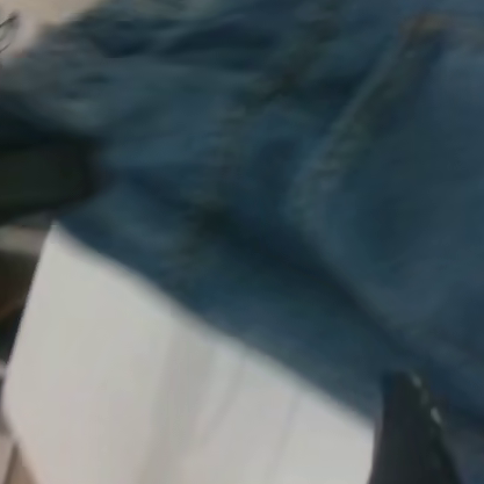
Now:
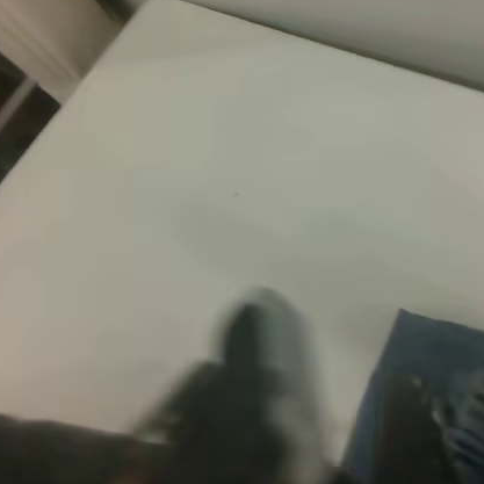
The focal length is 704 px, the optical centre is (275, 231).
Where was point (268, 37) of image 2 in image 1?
out of view
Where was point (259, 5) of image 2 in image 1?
out of view
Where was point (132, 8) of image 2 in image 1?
out of view
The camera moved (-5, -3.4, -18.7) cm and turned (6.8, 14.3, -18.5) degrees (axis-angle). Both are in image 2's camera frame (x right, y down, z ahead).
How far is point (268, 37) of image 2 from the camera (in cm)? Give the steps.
Match in image 1: out of view, so can't triangulate
Depth ≈ 74.1 cm
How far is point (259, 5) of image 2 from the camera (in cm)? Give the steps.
Match in image 1: out of view, so can't triangulate
Depth ≈ 74.1 cm
